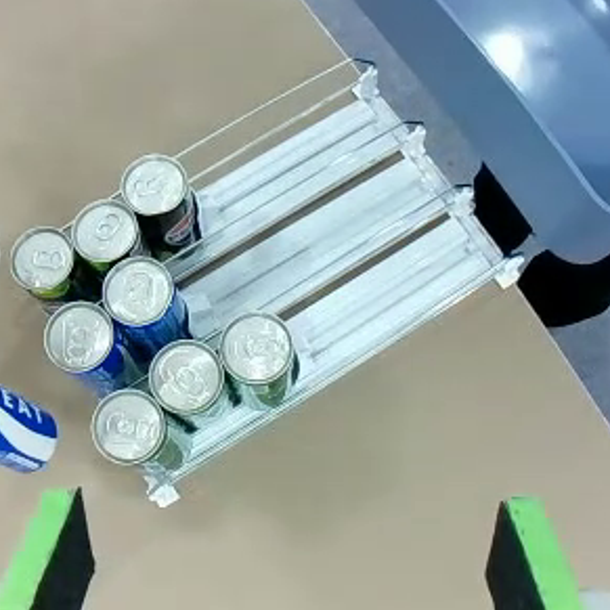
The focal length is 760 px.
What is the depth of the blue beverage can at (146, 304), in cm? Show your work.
Real size ~ 4.8 cm
Edge pixels: (118, 321), (175, 287)
Size in pixels = sqrt((175 - 118)**2 + (321 - 287)**2) = 66 px
Distance = focal length * real size / size in pixels = 760 * 4.8 / 66 = 55.3 cm
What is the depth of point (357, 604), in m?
0.602
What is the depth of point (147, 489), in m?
0.630
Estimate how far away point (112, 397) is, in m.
0.513
